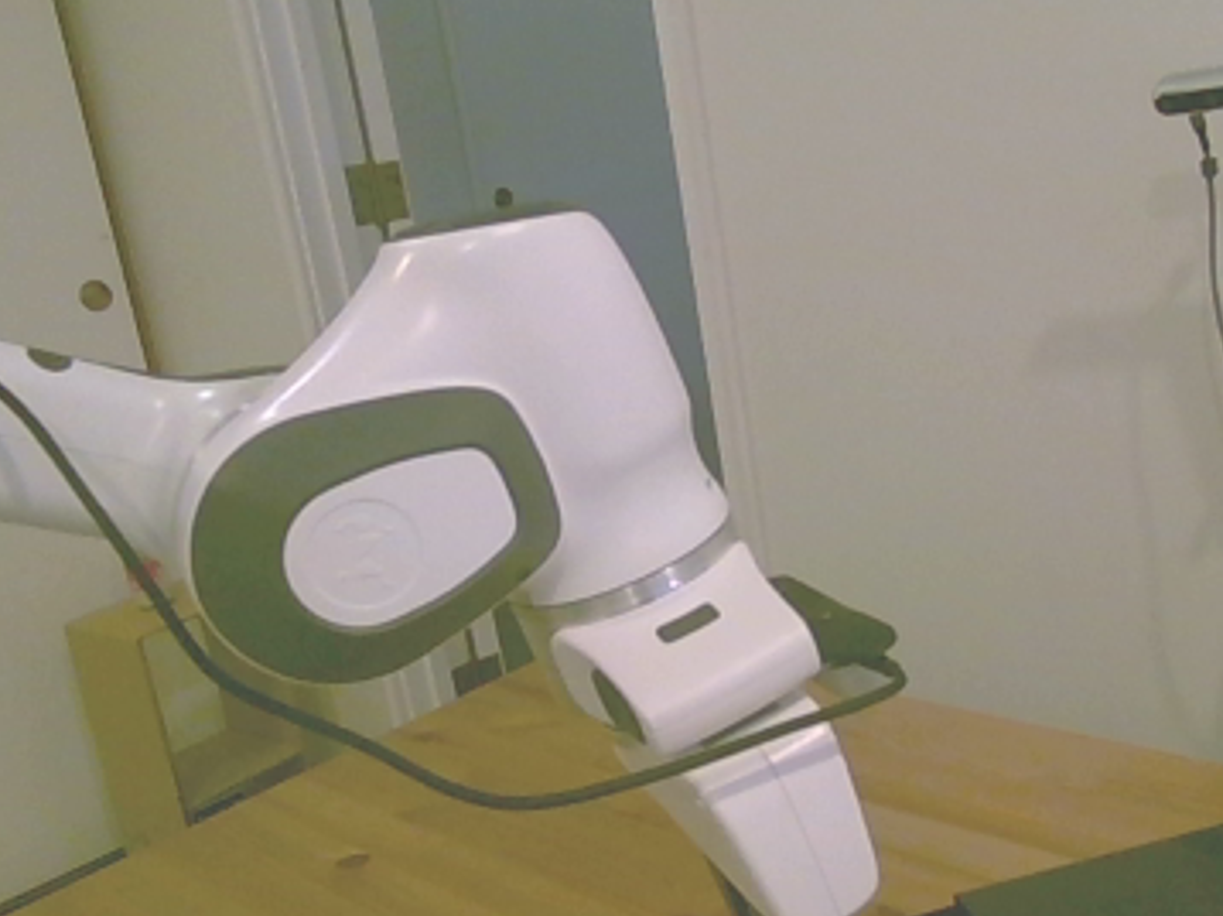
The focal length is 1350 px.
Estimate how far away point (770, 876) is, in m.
0.431
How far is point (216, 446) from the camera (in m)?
0.410
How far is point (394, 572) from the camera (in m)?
0.404
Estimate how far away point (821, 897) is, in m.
0.438
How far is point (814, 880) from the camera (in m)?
0.437
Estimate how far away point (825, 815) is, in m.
0.437
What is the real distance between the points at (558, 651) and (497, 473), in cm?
8.2
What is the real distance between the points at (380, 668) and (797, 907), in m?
0.153
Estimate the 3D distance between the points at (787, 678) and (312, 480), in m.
0.158
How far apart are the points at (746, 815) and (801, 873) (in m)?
0.028
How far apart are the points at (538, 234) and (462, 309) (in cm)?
3.5
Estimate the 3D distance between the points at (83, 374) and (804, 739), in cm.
28.3
